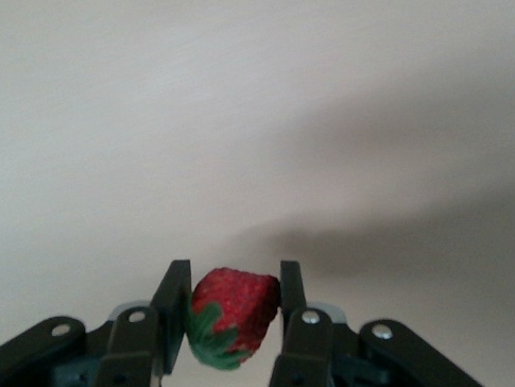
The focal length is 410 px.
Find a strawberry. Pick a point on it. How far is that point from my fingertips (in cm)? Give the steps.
Where the fingertips would meet: pixel (236, 284), depth ≈ 16.4 cm
Strawberry: pixel (236, 307), depth ≈ 13.0 cm
Forward = object depth − fingertip depth = 13.0 − 16.4 = -3.4 cm
Right of the fingertips ≈ 0.2 cm
Down from the fingertips ≈ -0.5 cm
Straight-line distance = √(forward² + right² + down²) = √((-3.4)² + 0.2² + (-0.5)²) = 3.4 cm
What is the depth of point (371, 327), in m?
0.110
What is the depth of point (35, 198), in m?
0.234
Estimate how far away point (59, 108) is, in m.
0.226
